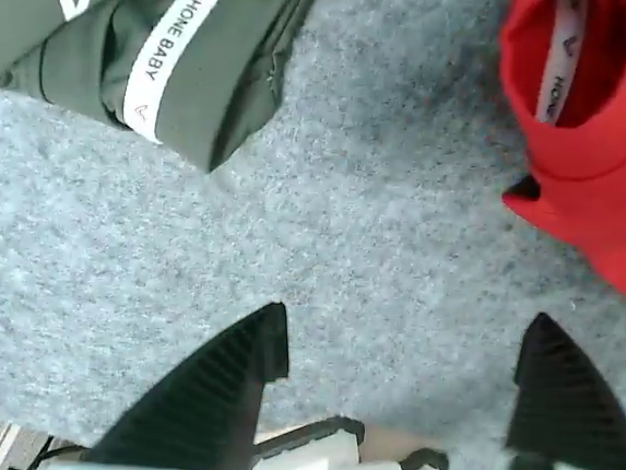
> Work out which of the surface at (299, 454) and the surface at (507, 136) is closer to the camera.
The surface at (507, 136)
> For this image, determine the depth of the surface at (130, 154).
17.5 cm
> distance from camera to the surface at (154, 247)?
19.4 cm
> checking depth order, the surface at (23, 398) or the surface at (15, 102) nearer the camera?
The surface at (15, 102)
> How far are the surface at (23, 398) and the surface at (198, 3) from each other?
19.6 cm
> What's the distance from my viewpoint to the surface at (198, 3)?
13.8 cm
> How far is the surface at (299, 454) from the surface at (154, 247)?
13.0 cm
